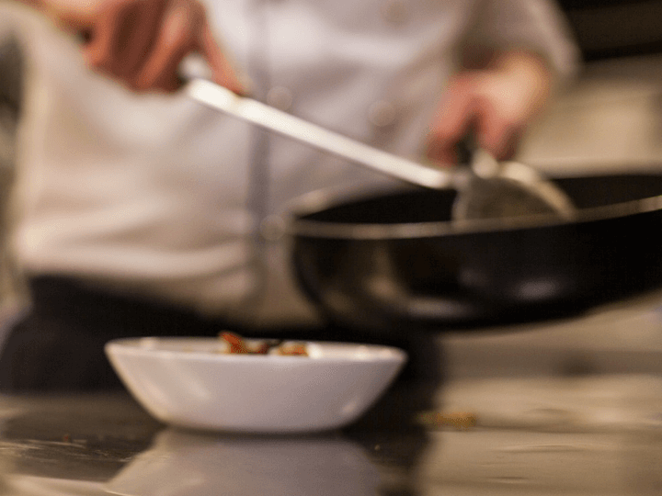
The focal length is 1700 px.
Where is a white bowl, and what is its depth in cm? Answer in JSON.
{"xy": [253, 382], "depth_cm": 83.5}
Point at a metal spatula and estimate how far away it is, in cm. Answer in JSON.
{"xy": [467, 177], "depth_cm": 109.1}
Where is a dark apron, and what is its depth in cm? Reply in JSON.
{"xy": [112, 316], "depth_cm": 130.1}
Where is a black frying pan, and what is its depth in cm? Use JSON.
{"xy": [501, 253], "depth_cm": 93.3}
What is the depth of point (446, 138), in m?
1.26
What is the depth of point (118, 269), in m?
1.28
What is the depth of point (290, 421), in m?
0.85
